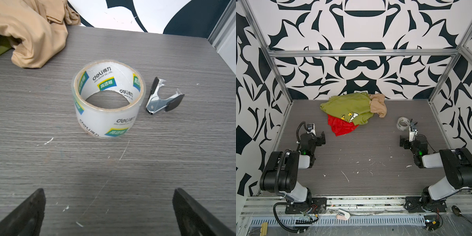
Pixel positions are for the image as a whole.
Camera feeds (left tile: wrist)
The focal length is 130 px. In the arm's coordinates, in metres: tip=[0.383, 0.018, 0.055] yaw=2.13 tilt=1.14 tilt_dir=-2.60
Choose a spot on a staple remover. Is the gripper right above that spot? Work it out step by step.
Staple remover: pixel (153, 104)
Spot straight below the gripper: (107, 203)
Error right in the image ≈ 0.065 m
Error up in the image ≈ 0.114 m
Image right, in the arm's axes = (cos(yaw), sin(yaw)) = (cos(2.13), sin(2.13)) = (-0.531, 0.848)
Image up, in the arm's axes = (-sin(yaw), cos(yaw)) = (-0.848, -0.531)
Move = error right × image right + error up × image up = 0.065 × (-0.531, 0.848) + 0.114 × (-0.848, -0.531) = (-0.131, -0.005) m
Goal = tip + move = (0.383, 0.018) + (-0.131, -0.005) = (0.252, 0.013) m
Length of the move = √((-0.131)² + (-0.005)²) = 0.131 m
Lined up (within 0.02 m)? 0.131 ≥ 0.02, so no
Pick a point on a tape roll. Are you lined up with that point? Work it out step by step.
Tape roll: pixel (108, 97)
Spot straight below the gripper: (107, 203)
Error right in the image ≈ 0.000 m
Error up in the image ≈ 0.133 m
Image right, in the arm's axes = (cos(yaw), sin(yaw)) = (cos(2.13), sin(2.13)) = (-0.531, 0.848)
Image up, in the arm's axes = (-sin(yaw), cos(yaw)) = (-0.848, -0.531)
Move = error right × image right + error up × image up = 0.000 × (-0.531, 0.848) + 0.133 × (-0.848, -0.531) = (-0.113, -0.071) m
Goal = tip + move = (0.383, 0.018) + (-0.113, -0.071) = (0.270, -0.053) m
Length of the move = √((-0.113)² + (-0.071)²) = 0.133 m
Lined up (within 0.02 m)? 0.133 ≥ 0.02, so no
